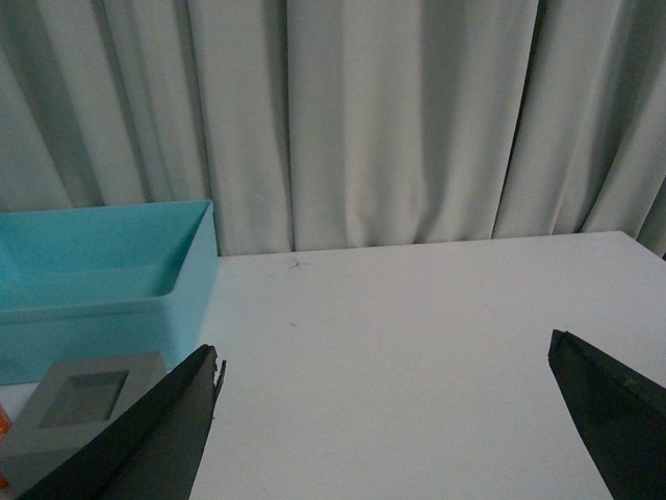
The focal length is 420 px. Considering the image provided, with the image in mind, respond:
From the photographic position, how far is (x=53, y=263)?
0.608 metres

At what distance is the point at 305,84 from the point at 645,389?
50.5 centimetres

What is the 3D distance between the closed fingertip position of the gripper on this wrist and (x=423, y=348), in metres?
0.395

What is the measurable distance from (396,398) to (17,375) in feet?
1.298

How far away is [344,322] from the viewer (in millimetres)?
516

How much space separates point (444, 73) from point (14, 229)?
24.83 inches

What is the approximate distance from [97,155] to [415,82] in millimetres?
431

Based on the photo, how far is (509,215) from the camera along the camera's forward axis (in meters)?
0.664

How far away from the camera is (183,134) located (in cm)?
53.3

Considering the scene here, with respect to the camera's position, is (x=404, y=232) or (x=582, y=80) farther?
(x=404, y=232)

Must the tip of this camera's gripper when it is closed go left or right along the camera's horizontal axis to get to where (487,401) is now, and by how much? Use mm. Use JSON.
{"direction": "right", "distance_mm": 145}

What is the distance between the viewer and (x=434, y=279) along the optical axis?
23.25 inches

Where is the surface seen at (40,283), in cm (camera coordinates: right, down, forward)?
(-42.5, 4.2, 59.4)

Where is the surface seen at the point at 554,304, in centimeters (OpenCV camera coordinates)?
(28.8, 6.5, 53.8)

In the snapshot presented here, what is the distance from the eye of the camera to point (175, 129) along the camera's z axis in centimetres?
52.6

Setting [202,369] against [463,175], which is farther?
[463,175]

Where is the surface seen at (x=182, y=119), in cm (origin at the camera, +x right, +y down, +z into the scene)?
(-19.1, -17.2, 52.3)

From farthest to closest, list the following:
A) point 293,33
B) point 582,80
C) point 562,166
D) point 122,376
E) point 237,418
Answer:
point 562,166, point 582,80, point 293,33, point 237,418, point 122,376

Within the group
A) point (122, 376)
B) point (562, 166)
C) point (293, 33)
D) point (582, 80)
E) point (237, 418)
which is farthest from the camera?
point (562, 166)

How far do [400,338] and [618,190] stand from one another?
45.0cm

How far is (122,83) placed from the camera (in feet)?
1.683

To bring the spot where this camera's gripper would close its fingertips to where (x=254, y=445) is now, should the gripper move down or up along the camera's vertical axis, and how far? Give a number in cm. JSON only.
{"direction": "down", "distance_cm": 14.9}

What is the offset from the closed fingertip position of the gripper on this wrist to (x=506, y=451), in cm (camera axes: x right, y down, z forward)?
(14.4, 15.0, 26.1)

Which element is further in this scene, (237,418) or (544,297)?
(544,297)

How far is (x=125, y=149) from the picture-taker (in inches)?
21.62

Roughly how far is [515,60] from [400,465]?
49.1 centimetres

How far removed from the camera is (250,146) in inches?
22.01
